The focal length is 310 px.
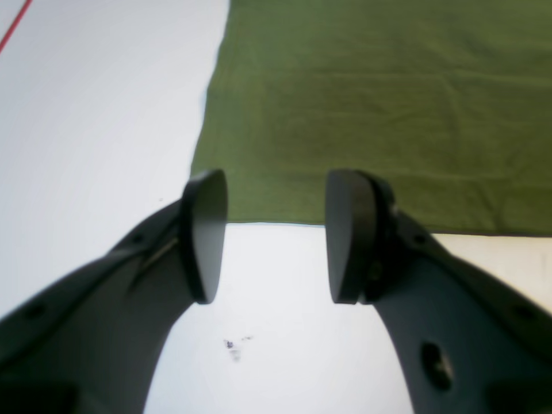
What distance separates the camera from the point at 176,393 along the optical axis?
0.19m

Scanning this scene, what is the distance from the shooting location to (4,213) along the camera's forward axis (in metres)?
0.26

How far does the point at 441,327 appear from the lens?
0.07 m

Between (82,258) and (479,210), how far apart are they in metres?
0.28

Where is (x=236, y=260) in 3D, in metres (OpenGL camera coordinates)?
(-0.027, -0.037, -0.217)

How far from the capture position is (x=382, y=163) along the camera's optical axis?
22.9cm

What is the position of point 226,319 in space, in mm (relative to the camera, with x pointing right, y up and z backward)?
(-32, -72, -201)

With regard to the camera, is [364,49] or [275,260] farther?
[364,49]

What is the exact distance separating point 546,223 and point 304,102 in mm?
193

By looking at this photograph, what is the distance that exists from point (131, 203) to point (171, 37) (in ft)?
0.64

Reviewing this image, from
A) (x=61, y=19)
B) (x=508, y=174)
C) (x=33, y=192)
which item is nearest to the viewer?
(x=508, y=174)

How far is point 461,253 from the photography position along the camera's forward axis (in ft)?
0.64

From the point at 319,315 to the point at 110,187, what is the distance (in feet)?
0.63

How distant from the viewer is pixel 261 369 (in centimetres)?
18.5

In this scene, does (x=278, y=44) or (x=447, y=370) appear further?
(x=278, y=44)

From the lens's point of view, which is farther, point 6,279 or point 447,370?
point 6,279

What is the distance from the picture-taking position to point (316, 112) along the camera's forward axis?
10.16 inches

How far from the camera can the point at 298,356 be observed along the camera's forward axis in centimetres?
18.5

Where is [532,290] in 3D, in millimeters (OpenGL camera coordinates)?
(152, -49, -179)

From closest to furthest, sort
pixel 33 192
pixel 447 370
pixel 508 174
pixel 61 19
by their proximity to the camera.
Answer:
pixel 447 370, pixel 508 174, pixel 33 192, pixel 61 19

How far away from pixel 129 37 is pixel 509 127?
37.4cm

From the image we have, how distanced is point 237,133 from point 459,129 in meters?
0.17

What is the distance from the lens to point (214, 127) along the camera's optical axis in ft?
0.88
